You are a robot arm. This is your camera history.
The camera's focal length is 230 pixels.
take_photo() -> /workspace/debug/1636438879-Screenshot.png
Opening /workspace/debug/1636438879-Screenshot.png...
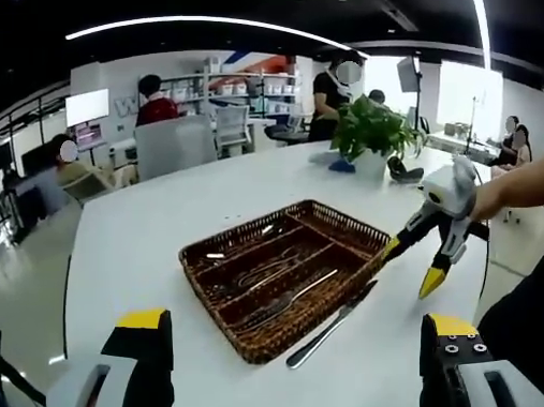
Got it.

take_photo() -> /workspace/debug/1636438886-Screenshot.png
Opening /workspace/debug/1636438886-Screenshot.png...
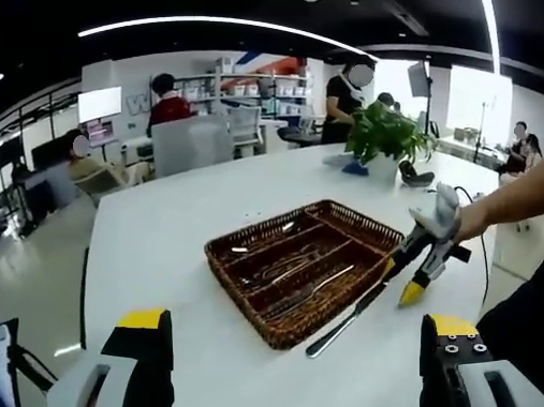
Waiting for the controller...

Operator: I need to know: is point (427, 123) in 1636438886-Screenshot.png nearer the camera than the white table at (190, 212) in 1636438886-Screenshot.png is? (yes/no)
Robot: no
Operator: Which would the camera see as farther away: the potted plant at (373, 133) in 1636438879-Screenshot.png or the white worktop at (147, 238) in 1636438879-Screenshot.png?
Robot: the potted plant
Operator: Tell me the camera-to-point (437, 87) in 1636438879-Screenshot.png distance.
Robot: roughly 3334 millimetres
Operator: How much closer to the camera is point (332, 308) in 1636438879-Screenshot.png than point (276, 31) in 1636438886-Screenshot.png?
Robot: 3889 millimetres
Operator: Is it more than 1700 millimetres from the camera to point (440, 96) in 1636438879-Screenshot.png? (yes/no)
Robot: yes
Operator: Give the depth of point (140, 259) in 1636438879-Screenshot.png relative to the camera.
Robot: roughly 439 millimetres
